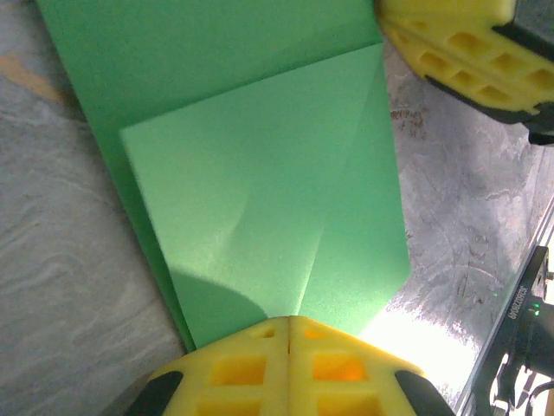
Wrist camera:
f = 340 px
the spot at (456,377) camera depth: 0.215 m.
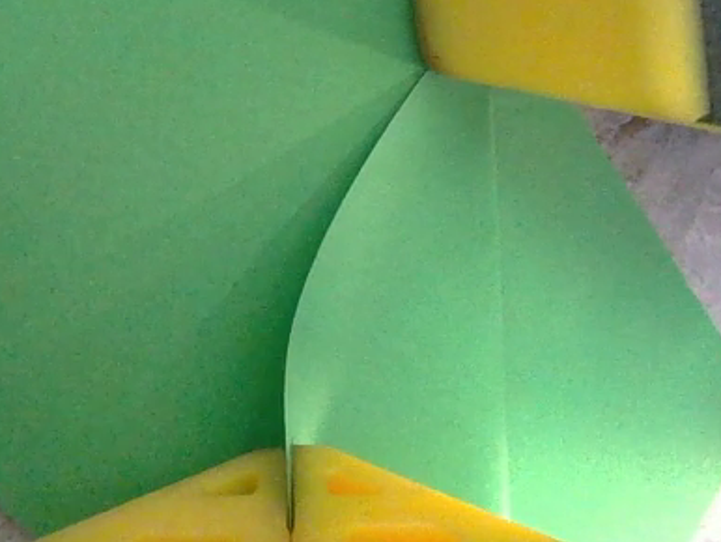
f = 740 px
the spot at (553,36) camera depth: 0.086 m.
